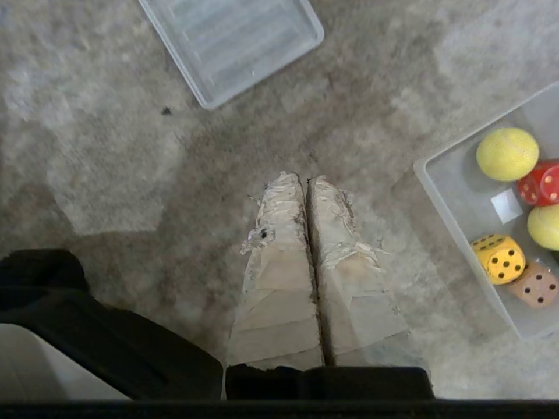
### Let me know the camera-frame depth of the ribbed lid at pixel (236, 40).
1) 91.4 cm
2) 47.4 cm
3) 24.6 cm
2)

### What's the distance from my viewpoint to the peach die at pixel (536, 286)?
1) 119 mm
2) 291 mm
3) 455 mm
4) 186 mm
3)

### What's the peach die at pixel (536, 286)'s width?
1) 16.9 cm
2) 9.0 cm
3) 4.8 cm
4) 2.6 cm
3)

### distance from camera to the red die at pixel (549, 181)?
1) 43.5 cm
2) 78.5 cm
1)

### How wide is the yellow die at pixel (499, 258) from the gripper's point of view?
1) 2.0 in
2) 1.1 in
1)

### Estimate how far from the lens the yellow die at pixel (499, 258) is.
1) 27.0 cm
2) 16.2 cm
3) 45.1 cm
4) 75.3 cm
3)

